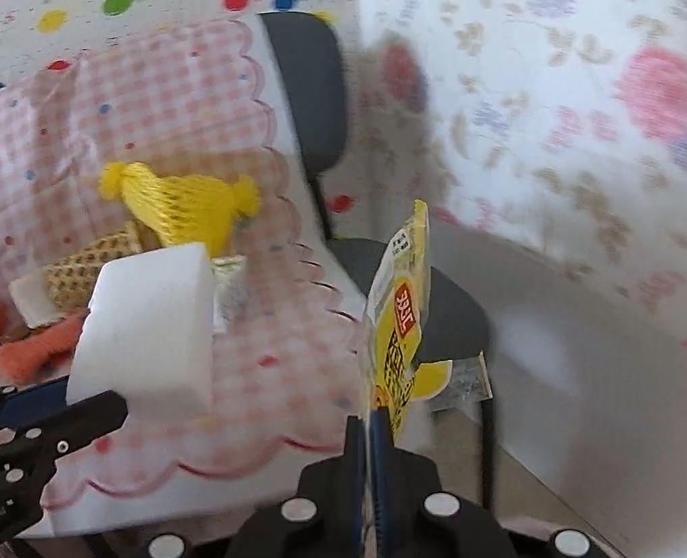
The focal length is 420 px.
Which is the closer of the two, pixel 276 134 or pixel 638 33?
pixel 638 33

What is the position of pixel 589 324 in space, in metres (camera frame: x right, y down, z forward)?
(0.339, 0.056, 0.504)

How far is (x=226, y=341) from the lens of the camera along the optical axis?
36.6 cm

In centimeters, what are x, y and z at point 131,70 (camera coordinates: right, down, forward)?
(-29.3, -29.6, 47.4)

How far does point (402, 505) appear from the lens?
0.079 metres

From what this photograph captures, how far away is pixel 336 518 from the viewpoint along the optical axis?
0.076 m

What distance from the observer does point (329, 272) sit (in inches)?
18.45

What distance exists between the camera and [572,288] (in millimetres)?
518

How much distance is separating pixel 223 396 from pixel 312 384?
0.069 m

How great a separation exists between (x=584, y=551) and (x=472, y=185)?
0.647 metres

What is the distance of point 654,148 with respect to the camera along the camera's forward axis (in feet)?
1.150

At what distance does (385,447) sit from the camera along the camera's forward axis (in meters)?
0.099

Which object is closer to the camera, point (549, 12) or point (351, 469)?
point (351, 469)

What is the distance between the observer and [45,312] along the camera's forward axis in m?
0.433

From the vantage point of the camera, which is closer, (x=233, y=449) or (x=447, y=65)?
(x=233, y=449)

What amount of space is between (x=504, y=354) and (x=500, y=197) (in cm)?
27.7

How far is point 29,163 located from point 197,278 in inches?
17.43

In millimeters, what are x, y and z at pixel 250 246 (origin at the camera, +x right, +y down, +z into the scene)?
(-129, -46, 571)

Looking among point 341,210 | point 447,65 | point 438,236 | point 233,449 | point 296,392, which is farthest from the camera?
point 341,210

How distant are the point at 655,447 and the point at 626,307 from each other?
206 mm

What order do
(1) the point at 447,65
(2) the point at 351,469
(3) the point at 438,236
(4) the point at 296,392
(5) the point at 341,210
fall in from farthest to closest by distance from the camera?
(5) the point at 341,210, (3) the point at 438,236, (1) the point at 447,65, (4) the point at 296,392, (2) the point at 351,469

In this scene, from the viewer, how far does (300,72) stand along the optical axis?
0.532m

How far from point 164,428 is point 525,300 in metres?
0.542
